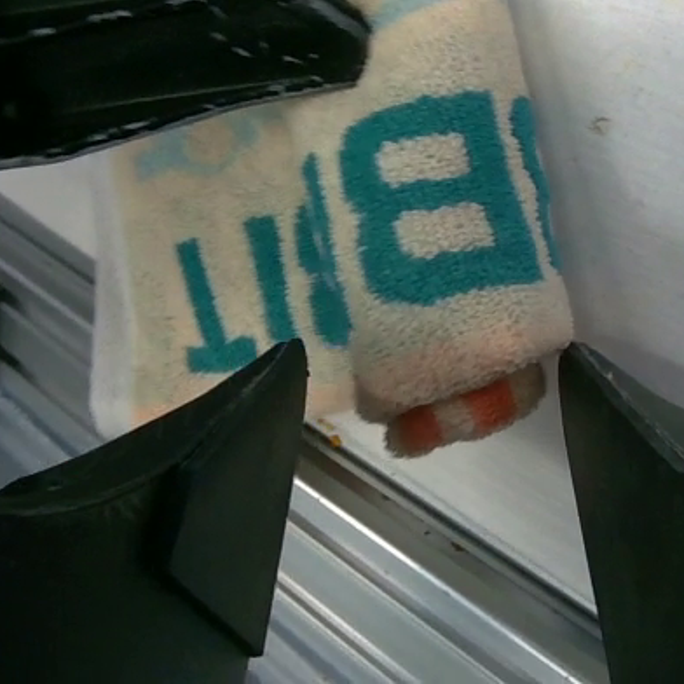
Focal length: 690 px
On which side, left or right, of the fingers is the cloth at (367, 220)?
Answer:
Left
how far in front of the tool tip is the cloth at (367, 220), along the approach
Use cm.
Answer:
1.5cm
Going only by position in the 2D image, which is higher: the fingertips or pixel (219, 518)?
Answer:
The fingertips
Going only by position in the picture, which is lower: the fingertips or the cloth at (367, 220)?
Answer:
The fingertips
